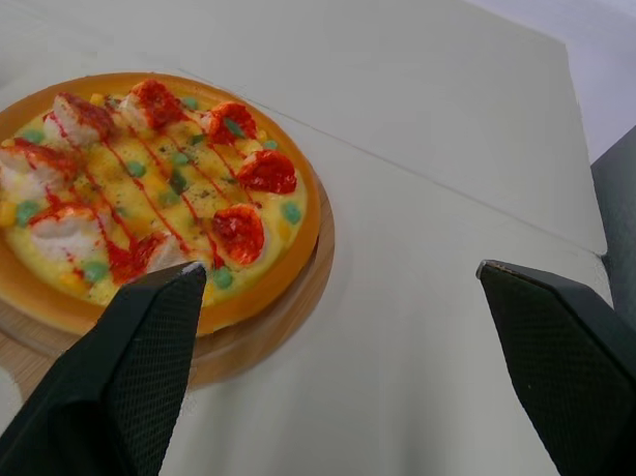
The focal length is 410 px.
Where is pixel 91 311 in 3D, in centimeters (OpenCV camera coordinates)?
(-8.8, 2.9, 15.7)

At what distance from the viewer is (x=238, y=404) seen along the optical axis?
18.7 centimetres

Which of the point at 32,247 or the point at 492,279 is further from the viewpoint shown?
the point at 32,247

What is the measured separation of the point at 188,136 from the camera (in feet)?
0.731

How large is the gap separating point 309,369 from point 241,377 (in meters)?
0.034

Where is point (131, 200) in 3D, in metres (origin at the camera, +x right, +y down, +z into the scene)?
(-0.088, -0.018, 0.191)

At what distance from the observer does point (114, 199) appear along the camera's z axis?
188 mm

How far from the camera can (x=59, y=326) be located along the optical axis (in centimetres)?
15.3

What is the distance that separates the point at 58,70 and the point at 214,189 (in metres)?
0.164

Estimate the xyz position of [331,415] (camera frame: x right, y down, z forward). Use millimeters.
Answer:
(7, 86, 197)

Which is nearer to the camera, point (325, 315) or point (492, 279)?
point (492, 279)

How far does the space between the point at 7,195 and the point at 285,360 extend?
0.479 feet

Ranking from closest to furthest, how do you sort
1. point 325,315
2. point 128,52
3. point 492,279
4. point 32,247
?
point 492,279 < point 32,247 < point 325,315 < point 128,52

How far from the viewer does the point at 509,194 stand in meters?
0.346

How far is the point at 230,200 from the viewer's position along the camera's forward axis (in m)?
0.207

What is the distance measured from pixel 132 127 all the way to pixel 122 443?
192 mm

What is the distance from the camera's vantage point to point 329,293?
0.770 ft

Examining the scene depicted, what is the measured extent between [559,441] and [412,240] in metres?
0.211

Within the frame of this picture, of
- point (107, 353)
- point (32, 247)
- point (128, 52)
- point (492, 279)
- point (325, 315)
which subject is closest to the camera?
point (107, 353)

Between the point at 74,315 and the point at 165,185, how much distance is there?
0.074 meters

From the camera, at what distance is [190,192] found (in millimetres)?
203

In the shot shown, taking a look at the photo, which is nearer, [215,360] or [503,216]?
[215,360]

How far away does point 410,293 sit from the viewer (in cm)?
25.3
